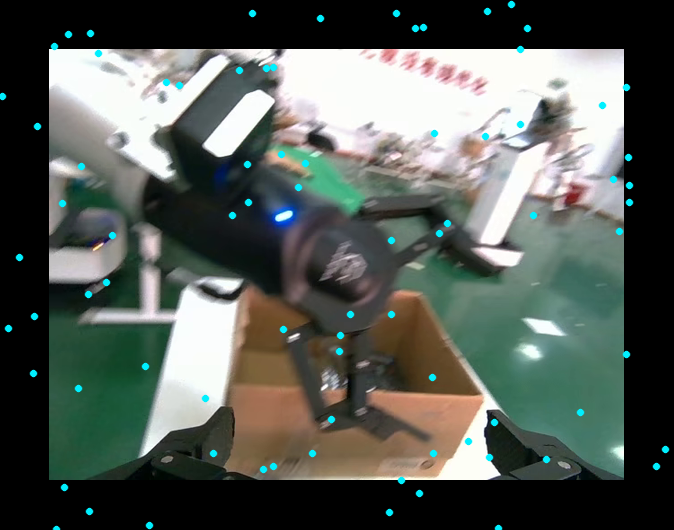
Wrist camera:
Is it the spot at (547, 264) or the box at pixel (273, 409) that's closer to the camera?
the box at pixel (273, 409)

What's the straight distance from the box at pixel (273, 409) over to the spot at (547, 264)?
4.13 m

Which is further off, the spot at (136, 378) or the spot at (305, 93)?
the spot at (305, 93)

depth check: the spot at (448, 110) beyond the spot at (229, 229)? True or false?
true

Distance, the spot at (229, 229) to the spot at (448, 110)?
6.35 m

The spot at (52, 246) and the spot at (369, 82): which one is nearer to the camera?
the spot at (52, 246)

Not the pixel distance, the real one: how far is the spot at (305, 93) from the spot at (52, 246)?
4.62 m

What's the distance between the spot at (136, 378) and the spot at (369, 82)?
5.30 m

